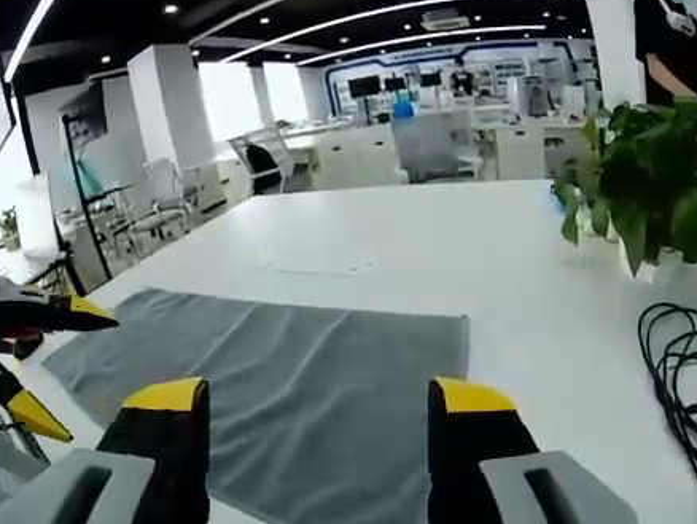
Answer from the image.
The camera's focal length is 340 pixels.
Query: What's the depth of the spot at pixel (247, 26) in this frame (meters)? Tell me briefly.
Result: 4.21 meters from the camera.
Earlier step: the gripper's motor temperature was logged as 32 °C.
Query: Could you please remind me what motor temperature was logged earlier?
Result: The logged motor temperature was 32 °C.
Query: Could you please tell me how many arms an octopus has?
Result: An octopus has eight arms.
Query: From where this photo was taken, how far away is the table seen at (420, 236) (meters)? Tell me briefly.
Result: Somewhere near 0.74 meters.
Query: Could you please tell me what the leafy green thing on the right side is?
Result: A potted plant
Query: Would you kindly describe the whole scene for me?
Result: A gray cloth lies slightly wrinkled on a large white table, with black and yellow gripper fingers in the foreground. A leafy plant and a coil of black cable are on the right. Behind the table is a bright office with chairs, desks, monitors and strip lights on a dark ceiling.
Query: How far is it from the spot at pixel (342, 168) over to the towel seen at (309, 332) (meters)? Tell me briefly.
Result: I get 2.65 meters.
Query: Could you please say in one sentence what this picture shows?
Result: The picture shows a robotic gripper facing a gray cloth spread on a white table in a bright office.
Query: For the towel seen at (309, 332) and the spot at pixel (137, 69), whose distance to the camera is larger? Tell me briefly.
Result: Looks like the spot at pixel (137, 69).
